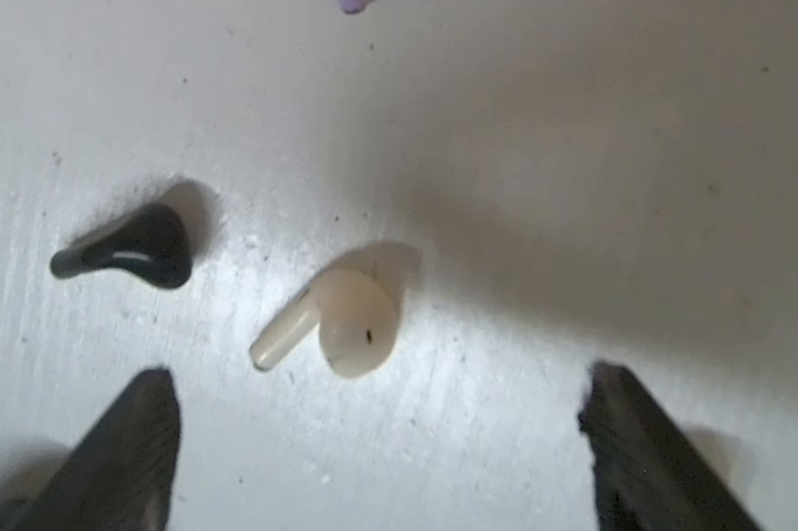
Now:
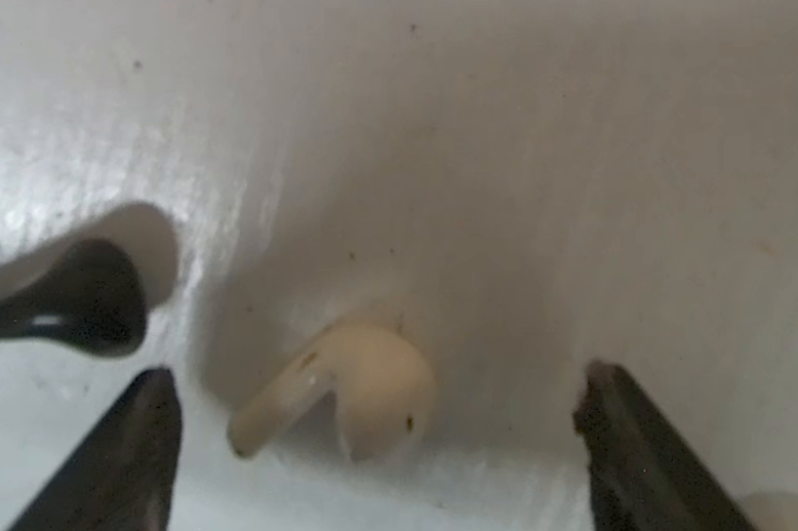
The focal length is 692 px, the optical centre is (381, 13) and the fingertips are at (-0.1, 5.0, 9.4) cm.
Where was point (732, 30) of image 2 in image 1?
[610, 37]
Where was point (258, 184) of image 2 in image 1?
[268, 164]
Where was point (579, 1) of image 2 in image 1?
[490, 20]
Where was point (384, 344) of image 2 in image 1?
[360, 285]
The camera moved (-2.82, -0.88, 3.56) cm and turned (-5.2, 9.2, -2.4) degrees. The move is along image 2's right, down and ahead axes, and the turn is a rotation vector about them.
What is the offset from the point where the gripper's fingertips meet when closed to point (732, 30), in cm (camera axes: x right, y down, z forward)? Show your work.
Match in image 1: (610, 37)
Lens distortion: small
Without the rotation = (610, 37) rotated by (5.2, -9.2, 2.4) degrees = (492, -19)
Parallax in x = 492 - 732 = -240 px
Pixels from centre = 492 - 381 = 111 px
Depth = (focal length * move right - pixels from centre * move ahead) / parallax = (692 * (-2.82) - 111 * 3.56) / (-240) = (-1951.44 - 395.16) / (-240) = -2346.6 / (-240) = 9.8 cm
Right of the camera = (x - centre x) * depth / focal length = (732 - 381) * 9.8 / 692 = 5.0 cm
Down from the camera = (y - centre y) * depth / focal length = (30 - 13) * 9.8 / 692 = 0.2 cm
Offset = (right, down, depth) - fingertips = (5.0, 0.2, 9.8) - (-0.1, 5.0, 9.4) = (5.1, -4.8, 0.4) cm
Between the fingers? no
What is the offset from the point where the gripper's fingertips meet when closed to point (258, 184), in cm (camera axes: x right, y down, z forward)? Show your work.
Match in image 1: (268, 164)
Lens distortion: small
Without the rotation = (268, 164) rotated by (5.2, -9.2, 2.4) degrees = (147, 97)
Parallax in x = 147 - 258 = -111 px
Pixels from centre = 147 - 381 = -234 px
Depth = (focal length * move right - pixels from centre * move ahead) / parallax = (692 * (-2.82) - (-234) * 3.56) / (-111) = (-1951.44 - (-833.04)) / (-111) = -1118.4 / (-111) = 10.1 cm
Right of the camera: about -1.8 cm
Down from the camera: about 2.3 cm
Offset = (right, down, depth) - fingertips = (-1.8, 2.3, 10.1) - (-0.1, 5.0, 9.4) = (-1.7, -2.7, 0.7) cm
Between the fingers? no
